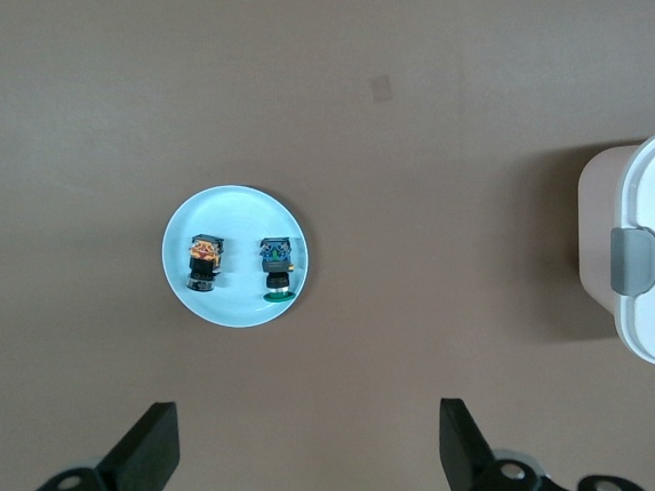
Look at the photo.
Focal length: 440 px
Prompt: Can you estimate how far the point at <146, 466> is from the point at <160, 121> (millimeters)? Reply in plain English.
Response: Roughly 494 mm in a straight line.

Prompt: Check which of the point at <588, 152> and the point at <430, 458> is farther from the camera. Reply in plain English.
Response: The point at <430, 458> is farther.

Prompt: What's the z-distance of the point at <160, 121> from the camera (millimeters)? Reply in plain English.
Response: About 545 mm.

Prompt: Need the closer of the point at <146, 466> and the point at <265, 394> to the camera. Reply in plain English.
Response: Pretty sure it's the point at <146, 466>.

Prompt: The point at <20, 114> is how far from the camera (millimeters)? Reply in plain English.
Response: The point at <20, 114> sits about 552 mm away.

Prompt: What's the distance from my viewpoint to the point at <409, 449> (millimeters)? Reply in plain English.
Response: Depth: 630 mm.

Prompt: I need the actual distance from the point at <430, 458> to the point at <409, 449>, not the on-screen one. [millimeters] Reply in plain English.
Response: My estimate is 34 mm.

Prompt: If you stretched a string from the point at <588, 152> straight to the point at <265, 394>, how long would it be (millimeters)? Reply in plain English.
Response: About 525 mm.

